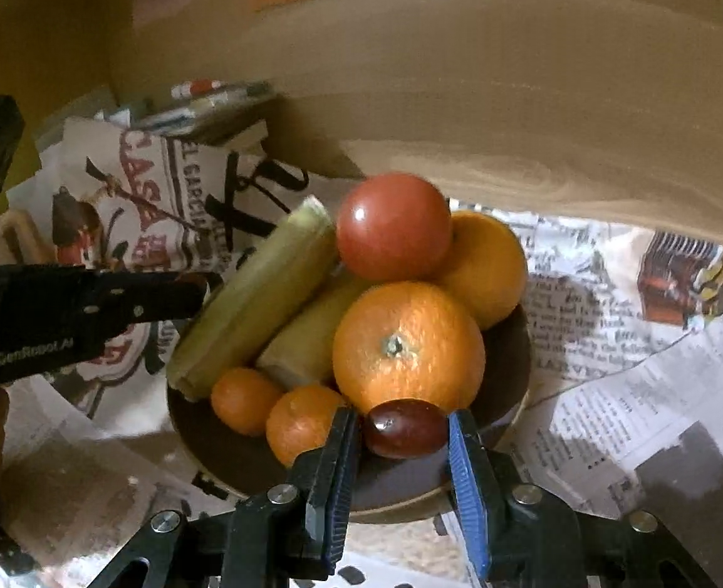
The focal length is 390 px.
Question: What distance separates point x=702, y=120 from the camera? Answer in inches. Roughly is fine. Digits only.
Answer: 7

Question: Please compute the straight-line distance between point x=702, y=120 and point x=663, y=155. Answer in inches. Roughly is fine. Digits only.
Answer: 2

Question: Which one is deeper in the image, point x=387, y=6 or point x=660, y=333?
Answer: point x=387, y=6

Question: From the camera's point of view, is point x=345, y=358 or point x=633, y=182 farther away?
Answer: point x=633, y=182

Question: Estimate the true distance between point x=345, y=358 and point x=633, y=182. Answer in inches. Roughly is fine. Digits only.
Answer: 10

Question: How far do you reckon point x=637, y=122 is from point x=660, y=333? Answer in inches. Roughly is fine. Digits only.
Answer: 6

